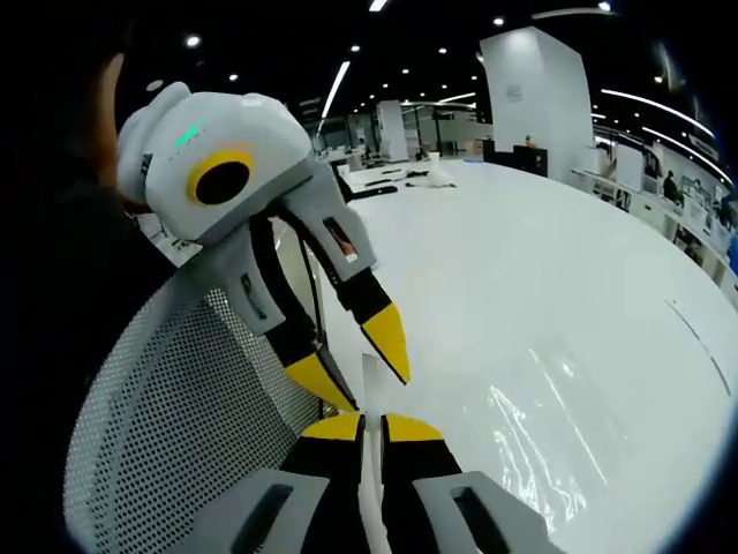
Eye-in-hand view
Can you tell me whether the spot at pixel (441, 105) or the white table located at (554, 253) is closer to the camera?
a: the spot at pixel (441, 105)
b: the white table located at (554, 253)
b: the white table located at (554, 253)
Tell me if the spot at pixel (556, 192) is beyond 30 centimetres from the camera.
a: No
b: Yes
b: Yes
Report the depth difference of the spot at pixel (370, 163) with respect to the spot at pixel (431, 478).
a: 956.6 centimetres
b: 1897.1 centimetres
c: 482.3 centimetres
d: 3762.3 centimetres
c: 482.3 centimetres
